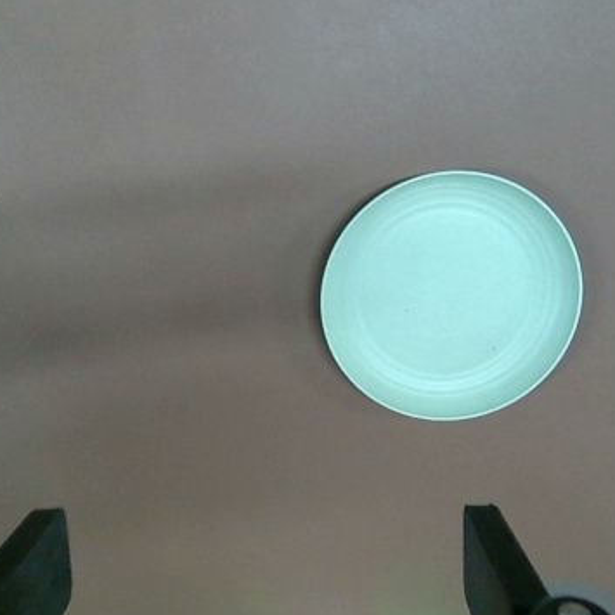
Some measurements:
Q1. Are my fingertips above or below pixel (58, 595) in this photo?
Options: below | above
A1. above

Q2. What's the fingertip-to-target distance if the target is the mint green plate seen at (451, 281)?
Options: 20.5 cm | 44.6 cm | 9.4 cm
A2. 44.6 cm

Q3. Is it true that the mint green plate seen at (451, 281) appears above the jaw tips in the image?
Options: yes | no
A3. yes

